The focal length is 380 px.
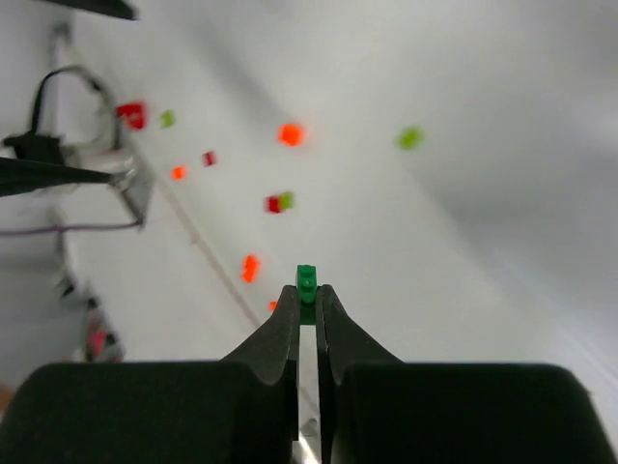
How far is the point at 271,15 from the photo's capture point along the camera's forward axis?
13.93 inches

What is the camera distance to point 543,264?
249 millimetres

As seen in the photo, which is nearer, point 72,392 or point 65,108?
point 72,392

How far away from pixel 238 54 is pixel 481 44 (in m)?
0.253

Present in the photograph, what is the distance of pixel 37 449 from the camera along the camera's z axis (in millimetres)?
30

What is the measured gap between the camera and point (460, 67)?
0.254 m

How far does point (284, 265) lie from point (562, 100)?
0.976ft

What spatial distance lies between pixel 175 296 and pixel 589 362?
573 millimetres

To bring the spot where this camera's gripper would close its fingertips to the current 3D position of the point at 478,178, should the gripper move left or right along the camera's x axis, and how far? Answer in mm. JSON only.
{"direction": "right", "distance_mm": 116}

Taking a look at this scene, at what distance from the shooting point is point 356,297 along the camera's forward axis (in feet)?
1.205

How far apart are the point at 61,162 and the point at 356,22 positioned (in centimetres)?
46.1

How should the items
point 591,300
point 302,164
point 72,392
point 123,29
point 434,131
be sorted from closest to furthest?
point 72,392 → point 591,300 → point 434,131 → point 302,164 → point 123,29

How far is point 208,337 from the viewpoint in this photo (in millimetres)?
591

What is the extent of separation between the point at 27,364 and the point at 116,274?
1181 millimetres

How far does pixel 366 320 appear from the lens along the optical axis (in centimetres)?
36.6

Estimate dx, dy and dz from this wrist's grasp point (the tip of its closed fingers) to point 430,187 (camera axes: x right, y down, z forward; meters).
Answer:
(0.090, -0.059, 0.140)

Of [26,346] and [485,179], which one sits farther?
[26,346]

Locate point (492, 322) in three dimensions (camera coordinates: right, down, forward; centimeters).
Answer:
(13.2, 6.4, 28.1)

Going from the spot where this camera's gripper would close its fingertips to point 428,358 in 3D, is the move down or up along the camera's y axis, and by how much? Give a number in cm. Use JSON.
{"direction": "down", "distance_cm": 8.4}

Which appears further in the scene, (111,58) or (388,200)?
(111,58)

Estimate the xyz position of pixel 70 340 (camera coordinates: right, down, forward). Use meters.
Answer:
(-1.082, 0.459, 1.660)

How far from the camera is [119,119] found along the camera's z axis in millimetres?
608

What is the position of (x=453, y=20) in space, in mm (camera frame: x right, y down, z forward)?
(91, -143, 249)

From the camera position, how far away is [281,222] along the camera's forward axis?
16.35 inches

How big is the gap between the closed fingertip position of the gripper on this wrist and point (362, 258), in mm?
207

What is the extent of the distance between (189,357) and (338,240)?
0.436 m

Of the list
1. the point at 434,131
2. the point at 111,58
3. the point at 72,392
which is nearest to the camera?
the point at 72,392
